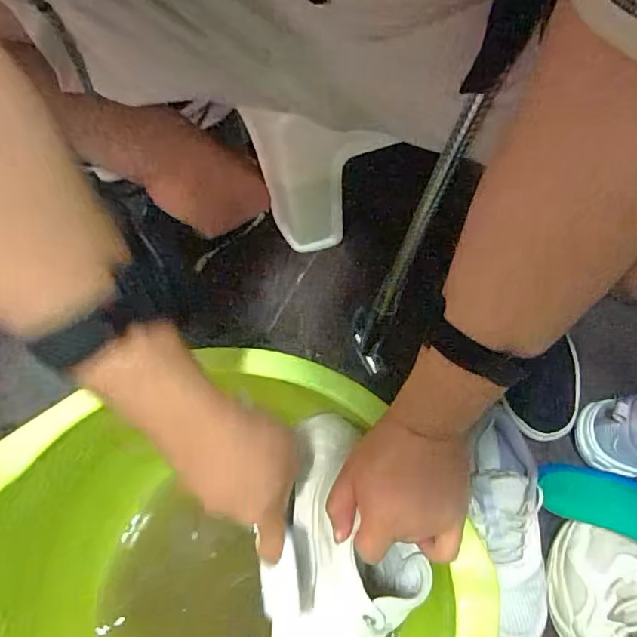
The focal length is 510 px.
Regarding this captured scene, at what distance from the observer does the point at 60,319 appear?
0.271m

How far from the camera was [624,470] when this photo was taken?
1.621ft

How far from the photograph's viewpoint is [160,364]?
0.281 metres

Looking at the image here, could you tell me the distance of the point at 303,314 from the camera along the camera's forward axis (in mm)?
649

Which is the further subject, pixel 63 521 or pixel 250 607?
pixel 250 607

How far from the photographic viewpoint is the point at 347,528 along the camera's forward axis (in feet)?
1.159

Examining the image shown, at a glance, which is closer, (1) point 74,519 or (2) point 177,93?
(2) point 177,93

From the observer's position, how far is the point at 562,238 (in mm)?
228

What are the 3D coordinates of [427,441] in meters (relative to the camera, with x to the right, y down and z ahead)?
(0.080, 0.089, 0.342)

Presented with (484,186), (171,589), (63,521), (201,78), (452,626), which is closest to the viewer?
(484,186)

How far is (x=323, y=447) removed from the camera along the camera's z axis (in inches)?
16.11

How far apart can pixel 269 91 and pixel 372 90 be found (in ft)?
0.252

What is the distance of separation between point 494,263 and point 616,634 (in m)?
0.406

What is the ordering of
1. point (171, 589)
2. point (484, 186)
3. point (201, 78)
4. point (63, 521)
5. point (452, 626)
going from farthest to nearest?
point (171, 589), point (63, 521), point (201, 78), point (452, 626), point (484, 186)

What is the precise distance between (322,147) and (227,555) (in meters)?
0.459

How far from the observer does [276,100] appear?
0.397 metres

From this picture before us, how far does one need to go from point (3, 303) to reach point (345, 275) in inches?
17.38

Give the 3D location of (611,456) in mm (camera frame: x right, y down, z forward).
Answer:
(313, 146, 477)

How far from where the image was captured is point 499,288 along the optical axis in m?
0.258

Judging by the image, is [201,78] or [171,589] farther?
[171,589]

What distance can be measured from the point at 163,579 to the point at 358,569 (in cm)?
28.1

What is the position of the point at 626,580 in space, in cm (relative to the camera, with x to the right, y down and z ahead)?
(30.5, 25.8, 42.6)

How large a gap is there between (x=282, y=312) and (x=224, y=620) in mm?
360
